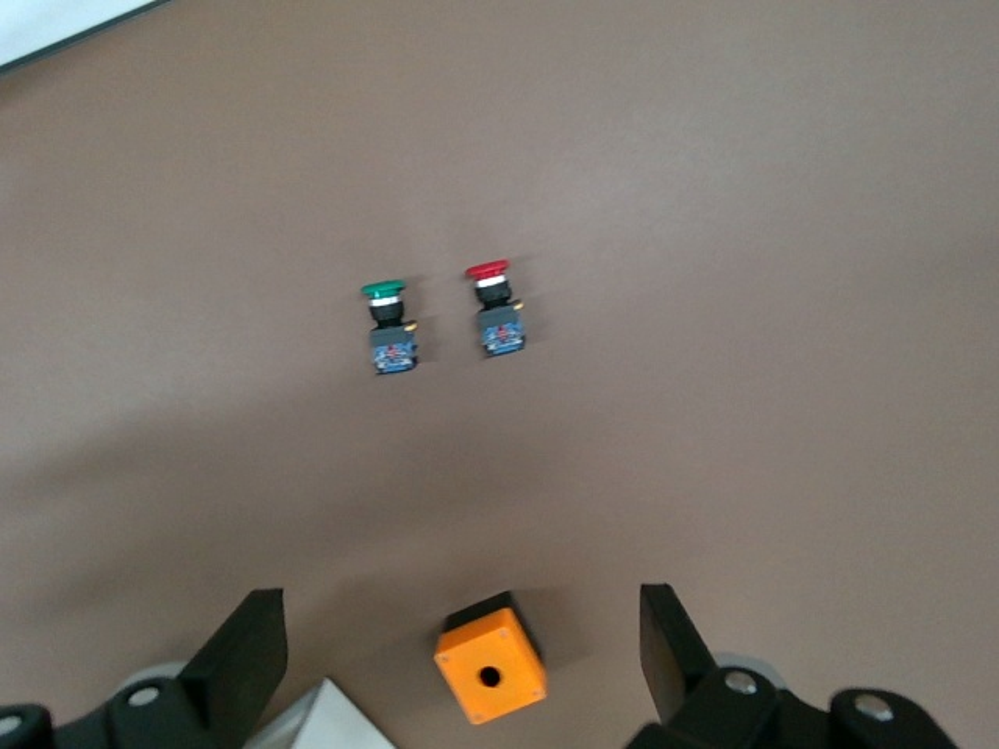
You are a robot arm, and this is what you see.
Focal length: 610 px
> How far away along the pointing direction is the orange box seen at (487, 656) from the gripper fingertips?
Around 14 in
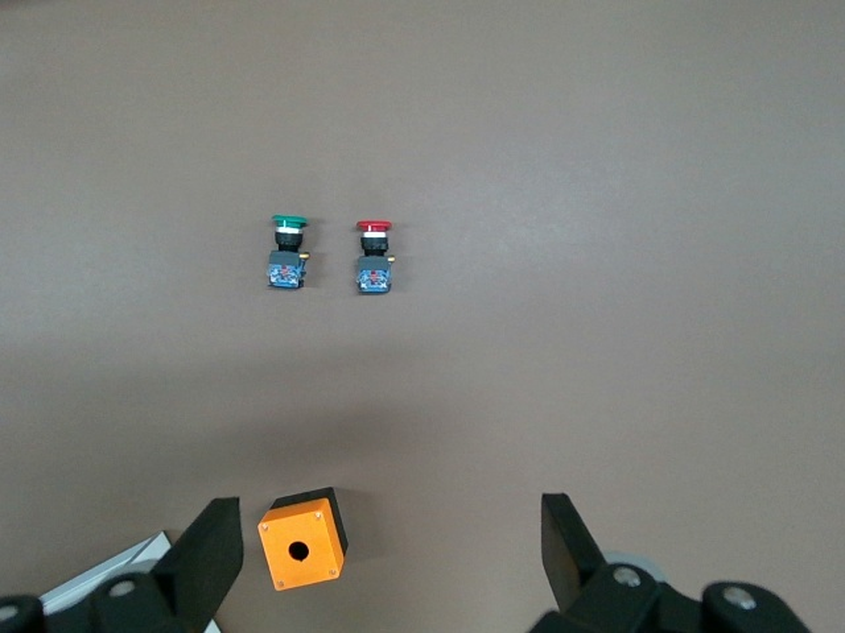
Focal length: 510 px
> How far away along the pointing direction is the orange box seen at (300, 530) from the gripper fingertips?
Around 14 in
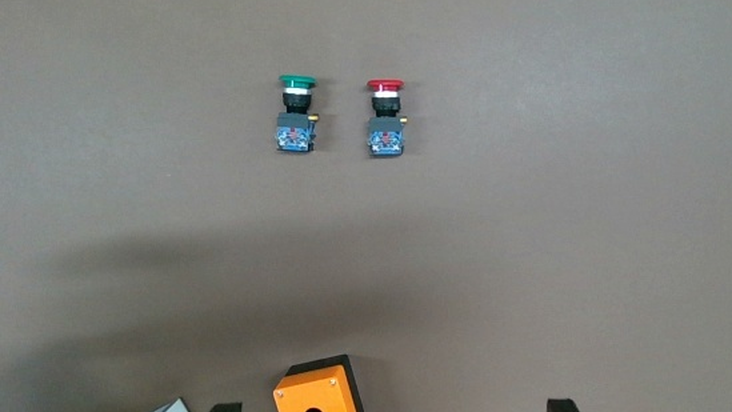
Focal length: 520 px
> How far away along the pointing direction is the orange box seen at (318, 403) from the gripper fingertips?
Around 14 in
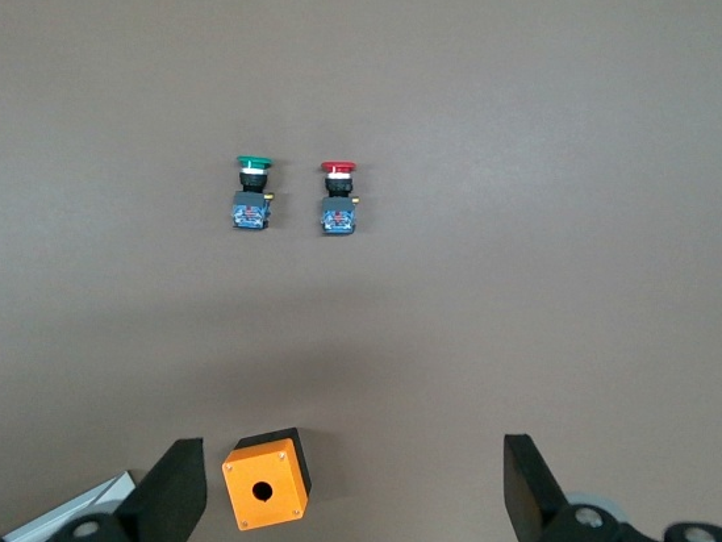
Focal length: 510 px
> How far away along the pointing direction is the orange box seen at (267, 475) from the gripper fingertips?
Around 14 in
